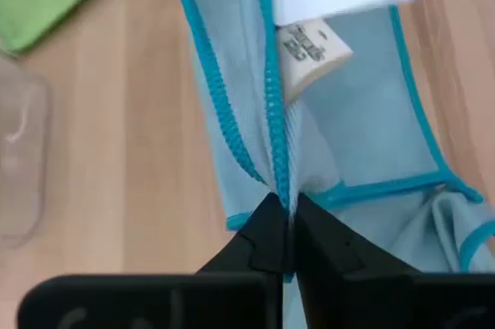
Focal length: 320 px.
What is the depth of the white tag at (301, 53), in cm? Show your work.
Actual span ≈ 2.2 cm
Edge pixels: (282, 27), (319, 77)
Span in pixels = √((319 - 282)² + (77 - 27)²) = 62 px
Distance from the camera = focal length × actual span / span in pixels = 320 × 2.2 / 62 = 11.4 cm
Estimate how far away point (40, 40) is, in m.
0.282
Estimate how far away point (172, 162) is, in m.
0.245
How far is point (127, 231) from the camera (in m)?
0.238
